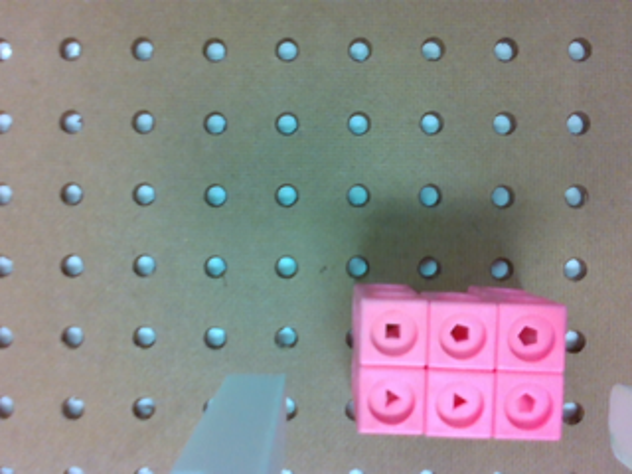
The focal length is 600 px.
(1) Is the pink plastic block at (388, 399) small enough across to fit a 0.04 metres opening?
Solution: Yes.
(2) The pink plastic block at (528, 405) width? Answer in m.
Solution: 0.019 metres.
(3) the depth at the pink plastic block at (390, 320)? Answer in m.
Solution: 0.175 metres.
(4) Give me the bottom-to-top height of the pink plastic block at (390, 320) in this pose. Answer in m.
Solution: 0.041 metres.
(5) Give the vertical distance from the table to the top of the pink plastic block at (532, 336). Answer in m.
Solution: 0.040 metres.
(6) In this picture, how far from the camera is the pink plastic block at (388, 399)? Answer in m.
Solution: 0.178 metres.
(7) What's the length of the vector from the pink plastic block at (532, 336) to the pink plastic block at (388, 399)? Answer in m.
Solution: 0.046 metres.
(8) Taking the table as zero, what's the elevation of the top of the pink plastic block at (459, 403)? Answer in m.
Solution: 0.041 metres.
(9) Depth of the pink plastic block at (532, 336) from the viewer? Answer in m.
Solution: 0.179 metres.
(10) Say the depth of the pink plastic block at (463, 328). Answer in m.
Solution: 0.178 metres.
